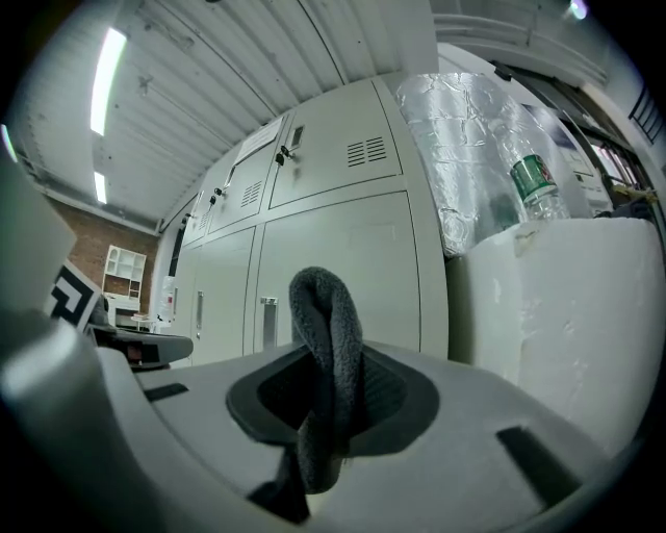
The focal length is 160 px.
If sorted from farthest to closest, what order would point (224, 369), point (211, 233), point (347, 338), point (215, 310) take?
point (211, 233), point (215, 310), point (347, 338), point (224, 369)

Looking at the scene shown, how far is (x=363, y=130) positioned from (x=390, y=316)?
33.0cm

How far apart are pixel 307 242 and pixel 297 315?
0.17 metres

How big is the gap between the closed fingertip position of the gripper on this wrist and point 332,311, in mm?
28

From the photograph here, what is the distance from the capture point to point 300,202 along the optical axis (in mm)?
268

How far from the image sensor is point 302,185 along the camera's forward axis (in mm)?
275

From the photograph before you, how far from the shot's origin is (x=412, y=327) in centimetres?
16.1

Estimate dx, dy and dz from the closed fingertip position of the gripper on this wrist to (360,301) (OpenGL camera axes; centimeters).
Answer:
(4.1, 0.5, -8.6)

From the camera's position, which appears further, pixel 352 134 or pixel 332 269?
pixel 352 134

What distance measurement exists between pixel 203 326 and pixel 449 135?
2.230 feet

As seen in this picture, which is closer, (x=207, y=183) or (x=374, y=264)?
(x=374, y=264)

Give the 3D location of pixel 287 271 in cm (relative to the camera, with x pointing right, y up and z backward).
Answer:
(-7.4, -1.4, -24.8)

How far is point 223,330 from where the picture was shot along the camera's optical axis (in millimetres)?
293

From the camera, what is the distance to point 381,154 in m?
0.22

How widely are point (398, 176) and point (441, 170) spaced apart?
0.07 meters

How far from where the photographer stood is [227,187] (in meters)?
0.42

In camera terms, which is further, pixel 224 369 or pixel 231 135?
pixel 231 135

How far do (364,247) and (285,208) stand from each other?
6.77 inches

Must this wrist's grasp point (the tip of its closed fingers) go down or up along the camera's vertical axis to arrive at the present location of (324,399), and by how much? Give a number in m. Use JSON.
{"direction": "down", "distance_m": 0.027}

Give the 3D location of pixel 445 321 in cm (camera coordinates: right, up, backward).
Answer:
(12.6, -6.5, -14.8)

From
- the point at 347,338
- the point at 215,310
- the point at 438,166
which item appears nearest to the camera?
the point at 347,338

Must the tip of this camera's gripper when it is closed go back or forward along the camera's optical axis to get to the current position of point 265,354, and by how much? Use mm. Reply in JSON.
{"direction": "back", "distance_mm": 31}

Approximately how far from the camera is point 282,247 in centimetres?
26.3

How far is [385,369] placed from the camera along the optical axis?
0.07 meters

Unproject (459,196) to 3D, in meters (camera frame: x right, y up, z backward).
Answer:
(0.166, 0.088, -0.165)

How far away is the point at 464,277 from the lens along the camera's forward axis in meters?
0.15

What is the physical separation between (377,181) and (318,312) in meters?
0.21
